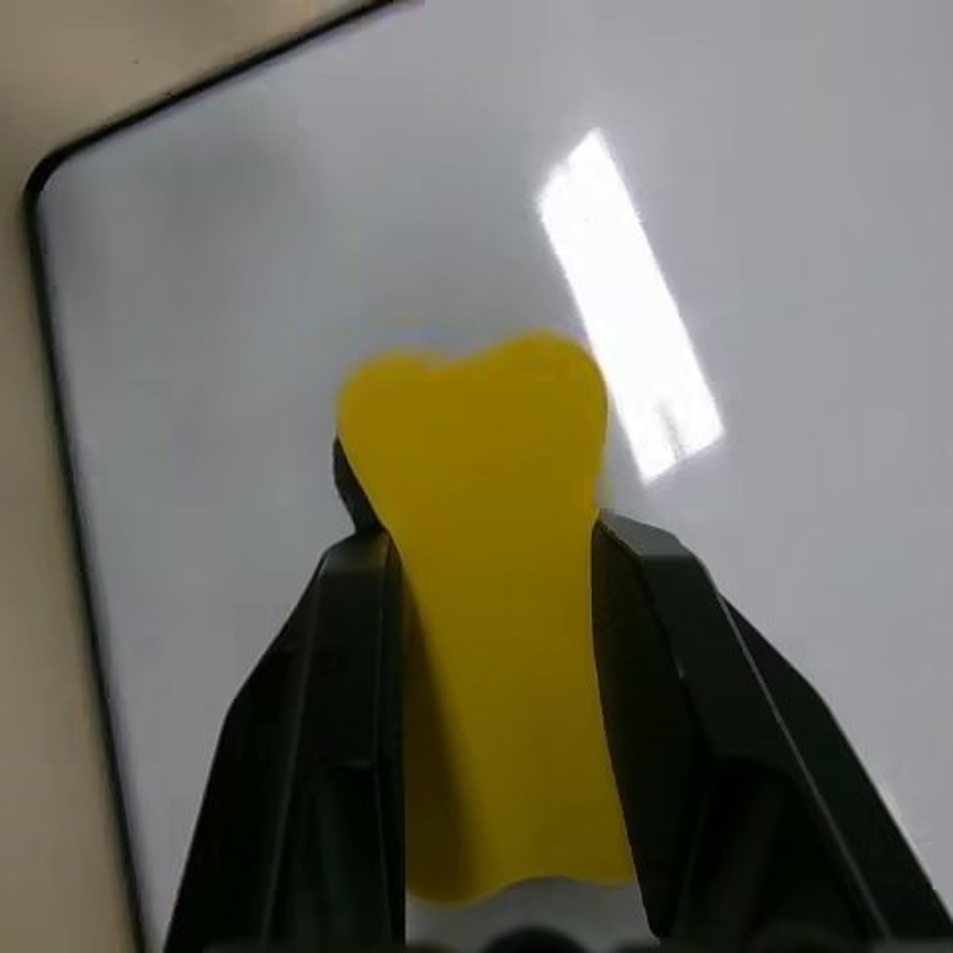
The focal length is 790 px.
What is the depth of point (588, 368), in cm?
9.7
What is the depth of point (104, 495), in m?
0.155
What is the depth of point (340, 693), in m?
0.067
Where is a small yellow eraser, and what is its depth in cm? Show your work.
Position in the image: (475, 451)
Edge pixels: (465, 360), (527, 877)
Span in pixels = √((527 - 465)² + (877 - 360)²) = 521 px
Real span ≈ 6.1 cm
Distance = focal length · real span / span in pixels = 790 · 6.1 / 521 = 9.2 cm
